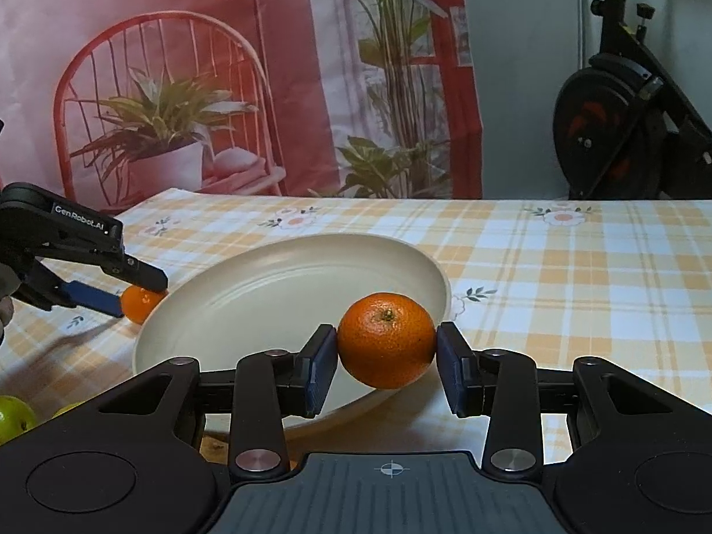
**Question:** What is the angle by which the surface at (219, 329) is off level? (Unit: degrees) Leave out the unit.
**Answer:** 4

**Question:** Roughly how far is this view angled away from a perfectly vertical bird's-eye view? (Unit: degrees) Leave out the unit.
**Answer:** 62

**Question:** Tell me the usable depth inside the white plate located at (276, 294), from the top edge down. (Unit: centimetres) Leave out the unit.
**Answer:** 2.1

